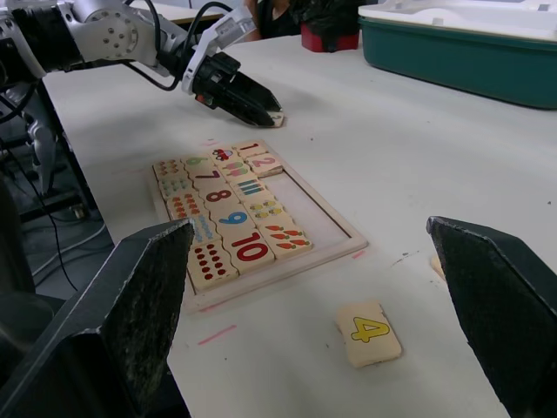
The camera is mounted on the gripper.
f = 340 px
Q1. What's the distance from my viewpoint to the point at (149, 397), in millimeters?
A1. 70

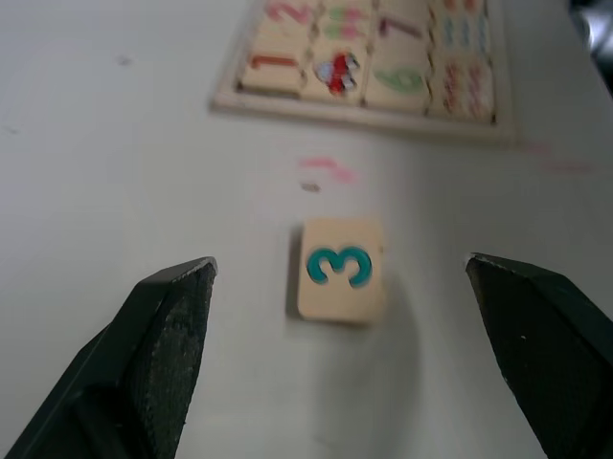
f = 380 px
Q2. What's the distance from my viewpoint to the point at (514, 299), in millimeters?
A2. 80

